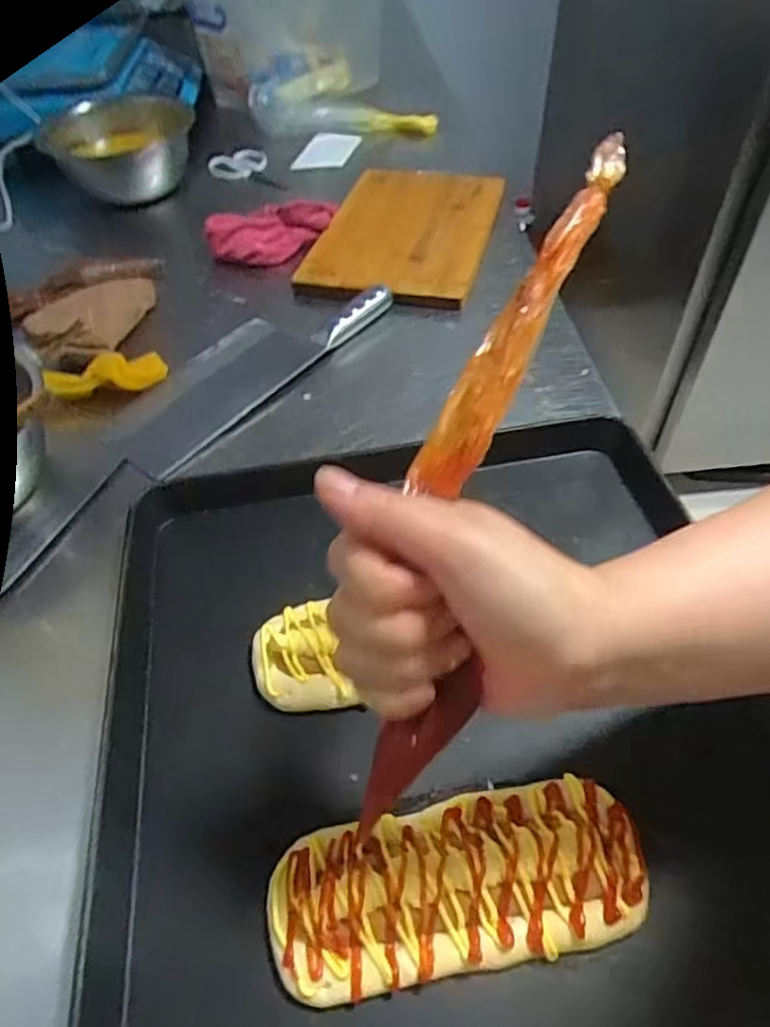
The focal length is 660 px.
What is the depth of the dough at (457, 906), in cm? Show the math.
Endpoints: (267, 934), (641, 851)
Real size ≈ 19.4 cm
Size in pixels = √((641 − 267)² + (934 − 851)²) = 383 px
Depth = focal length × real size ÷ size in pixels = 660 × 19.4 ÷ 383 = 33.4 cm
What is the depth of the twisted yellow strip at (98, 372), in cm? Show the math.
Endpoints: (43, 381), (168, 367)
Real size ≈ 11.6 cm
Size in pixels = √((168 − 43)² + (381 − 367)²) = 126 px
Depth = focal length × real size ÷ size in pixels = 660 × 11.6 ÷ 126 = 60.8 cm
